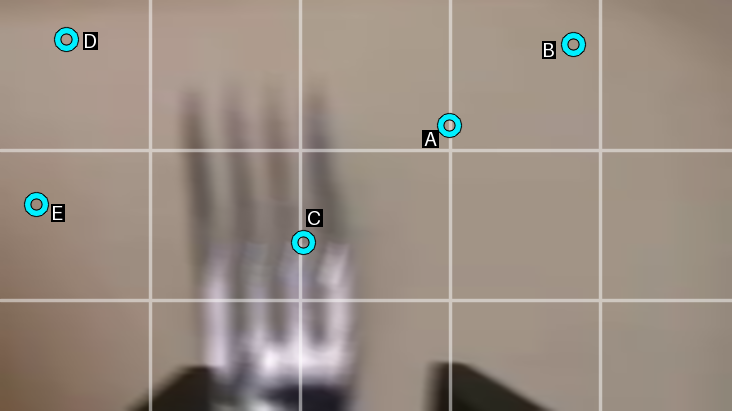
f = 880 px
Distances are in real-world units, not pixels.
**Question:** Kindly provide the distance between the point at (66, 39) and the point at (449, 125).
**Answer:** ~73 millimetres

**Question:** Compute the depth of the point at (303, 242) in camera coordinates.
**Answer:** ~154 millimetres

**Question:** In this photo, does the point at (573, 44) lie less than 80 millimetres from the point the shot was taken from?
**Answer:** no

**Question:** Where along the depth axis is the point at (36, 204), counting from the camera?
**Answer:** ~158 millimetres

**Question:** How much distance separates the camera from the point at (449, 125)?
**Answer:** ~154 millimetres

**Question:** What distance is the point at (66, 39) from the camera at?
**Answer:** ~160 millimetres

